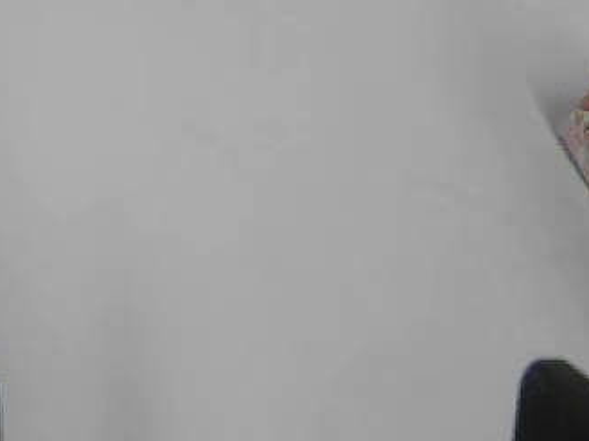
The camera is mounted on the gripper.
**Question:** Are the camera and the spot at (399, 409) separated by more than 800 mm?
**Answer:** No.

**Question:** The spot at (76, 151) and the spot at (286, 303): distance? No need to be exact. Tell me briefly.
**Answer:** The Euclidean distance from the spot at (76, 151) to the spot at (286, 303) measures 140 mm.

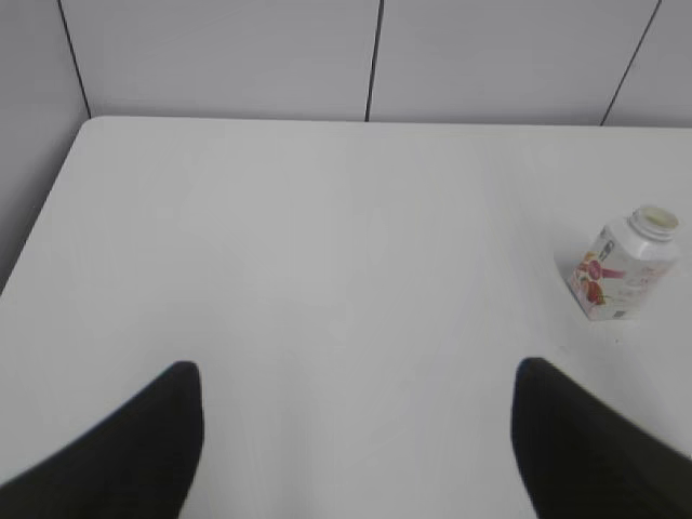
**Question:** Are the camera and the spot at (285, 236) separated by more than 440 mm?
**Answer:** Yes.

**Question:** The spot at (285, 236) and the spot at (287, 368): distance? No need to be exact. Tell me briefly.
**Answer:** The Euclidean distance from the spot at (285, 236) to the spot at (287, 368) measures 174 mm.

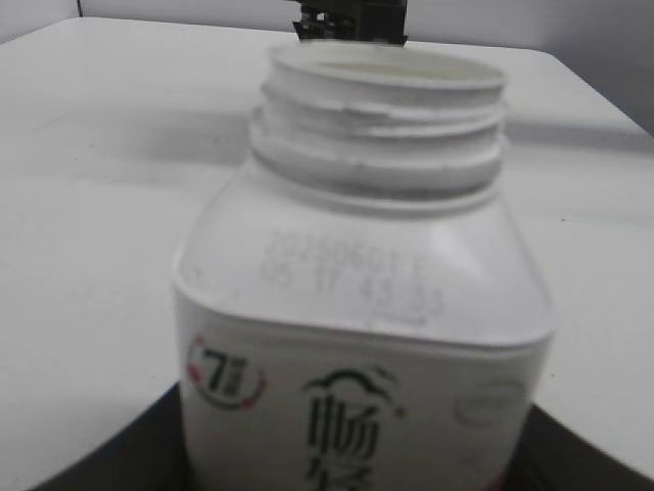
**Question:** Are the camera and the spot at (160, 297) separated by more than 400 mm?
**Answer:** No.

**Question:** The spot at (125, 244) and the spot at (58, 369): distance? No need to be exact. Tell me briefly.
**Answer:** The Euclidean distance from the spot at (125, 244) to the spot at (58, 369) measures 75 mm.

